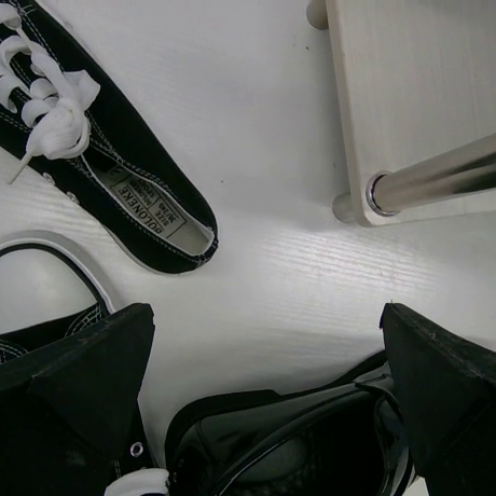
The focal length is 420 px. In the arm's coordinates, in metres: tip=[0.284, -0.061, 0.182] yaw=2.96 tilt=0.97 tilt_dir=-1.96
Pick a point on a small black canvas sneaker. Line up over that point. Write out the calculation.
Small black canvas sneaker: pixel (13, 72)
Where the gripper would land: (209, 298)
Offset right in the picture ≈ -0.112 m
Offset up in the picture ≈ 0.125 m
Picture right, in the arm's axes = (cos(yaw), sin(yaw)) = (cos(2.96), sin(2.96)) = (-0.984, 0.181)
Picture up, in the arm's axes = (-sin(yaw), cos(yaw)) = (-0.181, -0.984)
Move = offset right × picture right + offset up × picture up = -0.112 × (-0.984, 0.181) + 0.125 × (-0.181, -0.984) = (0.088, -0.143) m
Goal = tip + move = (0.284, -0.061) + (0.088, -0.143) = (0.372, -0.204) m
Length of the move = √(0.088² + (-0.143)²) = 0.168 m
Lined up already (within 0.02 m)? 0.168 ≥ 0.02, so no
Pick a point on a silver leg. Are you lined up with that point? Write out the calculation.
Silver leg: pixel (343, 212)
Where the gripper would land: (209, 298)
Offset right in the picture ≈ 0.104 m
Offset up in the picture ≈ 0.067 m
Picture right, in the arm's axes = (cos(yaw), sin(yaw)) = (cos(2.96), sin(2.96)) = (-0.984, 0.181)
Picture up, in the arm's axes = (-sin(yaw), cos(yaw)) = (-0.181, -0.984)
Move = offset right × picture right + offset up × picture up = 0.104 × (-0.984, 0.181) + 0.067 × (-0.181, -0.984) = (-0.114, -0.047) m
Goal = tip + move = (0.284, -0.061) + (-0.114, -0.047) = (0.170, -0.108) m
Length of the move = √((-0.114)² + (-0.047)²) = 0.123 m
Lined up (within 0.02 m)? 0.123 ≥ 0.02, so no
